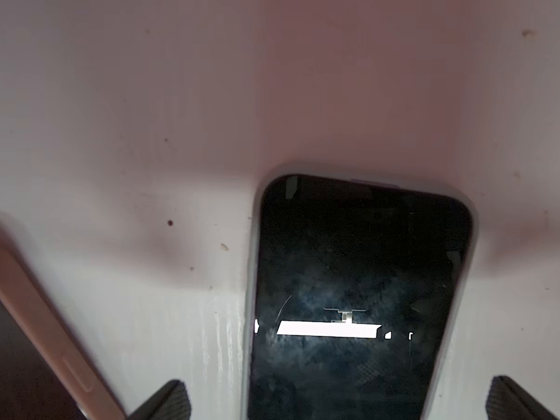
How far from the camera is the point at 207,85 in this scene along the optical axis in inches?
4.20

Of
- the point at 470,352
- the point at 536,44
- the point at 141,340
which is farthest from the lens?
the point at 141,340

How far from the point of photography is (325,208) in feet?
0.36

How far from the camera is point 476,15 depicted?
0.09 meters

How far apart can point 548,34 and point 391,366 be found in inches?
4.88

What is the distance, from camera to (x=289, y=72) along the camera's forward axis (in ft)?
0.33

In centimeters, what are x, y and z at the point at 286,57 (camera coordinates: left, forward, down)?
(-0.3, 10.0, -4.5)

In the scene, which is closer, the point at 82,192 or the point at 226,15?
the point at 226,15

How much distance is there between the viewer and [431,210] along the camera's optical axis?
0.339 ft

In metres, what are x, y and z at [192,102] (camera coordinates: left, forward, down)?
(0.027, 0.109, -0.033)

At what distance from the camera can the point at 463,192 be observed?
0.10 metres

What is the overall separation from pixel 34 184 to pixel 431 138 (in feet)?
0.45

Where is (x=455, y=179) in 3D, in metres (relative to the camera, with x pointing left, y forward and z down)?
(-0.062, 0.101, -0.010)

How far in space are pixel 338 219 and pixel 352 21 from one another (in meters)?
0.06

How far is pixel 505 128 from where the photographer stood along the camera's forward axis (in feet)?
0.30

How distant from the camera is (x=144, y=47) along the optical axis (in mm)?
107

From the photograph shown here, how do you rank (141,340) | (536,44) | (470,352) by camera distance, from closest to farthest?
1. (536,44)
2. (470,352)
3. (141,340)

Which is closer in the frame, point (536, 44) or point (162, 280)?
point (536, 44)

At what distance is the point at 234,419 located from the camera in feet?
0.47

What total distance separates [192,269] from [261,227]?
0.105 ft

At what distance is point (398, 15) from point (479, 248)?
0.08 metres

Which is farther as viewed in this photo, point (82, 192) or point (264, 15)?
point (82, 192)

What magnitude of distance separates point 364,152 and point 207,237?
0.06 metres
